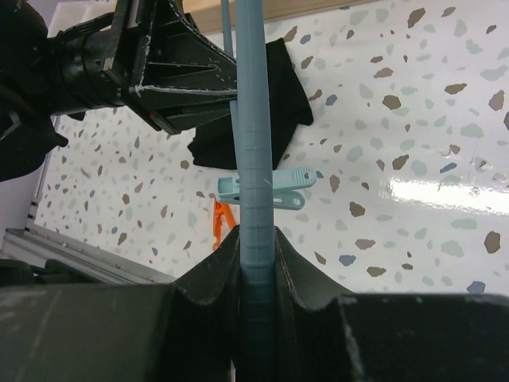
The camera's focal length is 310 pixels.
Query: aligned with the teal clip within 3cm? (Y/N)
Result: Y
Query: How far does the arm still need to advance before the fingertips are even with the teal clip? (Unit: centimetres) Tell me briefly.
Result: The approach depth from the fingertips to the teal clip is about 3.5cm.
